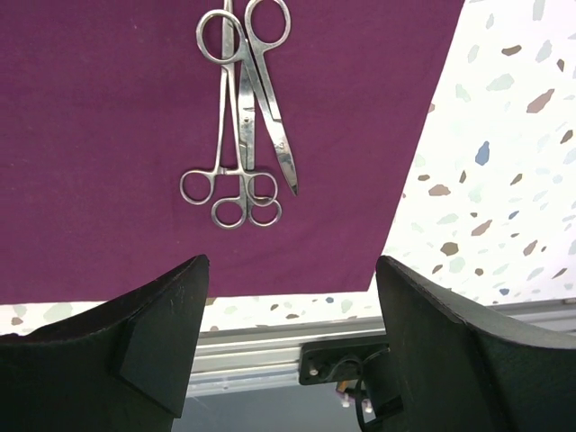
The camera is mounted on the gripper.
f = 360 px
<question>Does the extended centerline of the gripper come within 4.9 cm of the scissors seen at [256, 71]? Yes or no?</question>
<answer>Yes</answer>
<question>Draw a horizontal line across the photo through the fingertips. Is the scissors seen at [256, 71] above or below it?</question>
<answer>Above</answer>
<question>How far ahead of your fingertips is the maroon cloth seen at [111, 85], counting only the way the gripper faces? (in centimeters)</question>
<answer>About 11.5 cm</answer>
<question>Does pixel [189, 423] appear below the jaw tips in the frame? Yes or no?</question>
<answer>Yes</answer>
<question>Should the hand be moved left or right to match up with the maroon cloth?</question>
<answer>Left</answer>
